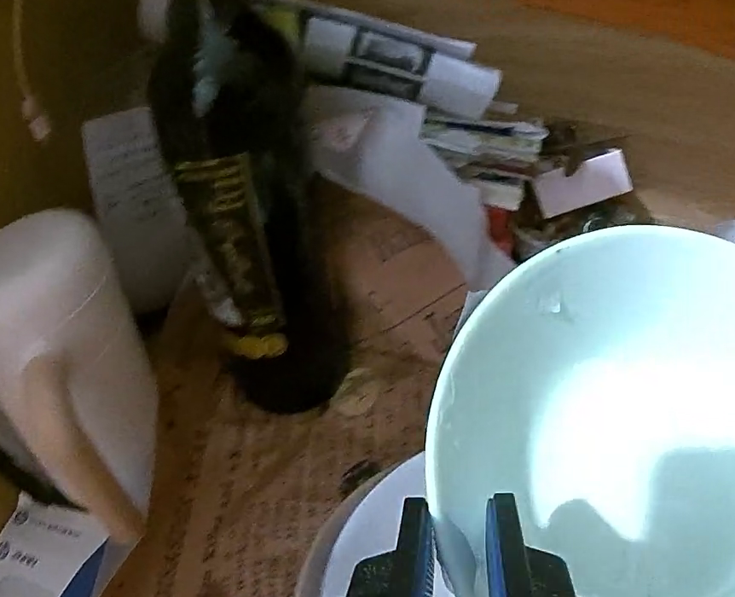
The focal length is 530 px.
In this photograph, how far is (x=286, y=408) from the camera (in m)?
0.297

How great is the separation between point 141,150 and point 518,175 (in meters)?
0.228

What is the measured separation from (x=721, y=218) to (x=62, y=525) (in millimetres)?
560

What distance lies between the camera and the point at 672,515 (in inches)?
5.06

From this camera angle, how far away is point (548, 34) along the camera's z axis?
1.172ft

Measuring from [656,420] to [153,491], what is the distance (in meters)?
0.234

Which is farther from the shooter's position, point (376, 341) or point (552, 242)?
point (552, 242)

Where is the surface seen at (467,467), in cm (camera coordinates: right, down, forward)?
(2.4, 4.2, 12.4)

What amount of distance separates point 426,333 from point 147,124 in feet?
0.664

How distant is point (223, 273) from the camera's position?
9.49 inches

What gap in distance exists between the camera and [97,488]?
0.581 feet

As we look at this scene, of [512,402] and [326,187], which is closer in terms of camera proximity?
[512,402]

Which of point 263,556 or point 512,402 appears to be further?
point 263,556

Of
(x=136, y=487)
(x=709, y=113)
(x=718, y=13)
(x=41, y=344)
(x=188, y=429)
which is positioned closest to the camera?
(x=41, y=344)

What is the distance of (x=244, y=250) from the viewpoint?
0.763 ft

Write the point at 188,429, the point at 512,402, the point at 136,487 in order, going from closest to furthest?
1. the point at 512,402
2. the point at 136,487
3. the point at 188,429

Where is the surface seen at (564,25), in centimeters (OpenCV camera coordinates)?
(14.0, -22.0, 35.0)

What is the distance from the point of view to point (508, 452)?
14.0 centimetres

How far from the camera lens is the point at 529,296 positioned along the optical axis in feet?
0.457

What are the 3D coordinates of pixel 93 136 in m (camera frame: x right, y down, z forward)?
(-0.151, -0.091, 0.248)

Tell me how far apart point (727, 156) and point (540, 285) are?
1.240ft

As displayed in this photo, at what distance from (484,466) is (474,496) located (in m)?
0.011

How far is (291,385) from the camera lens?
11.32 inches
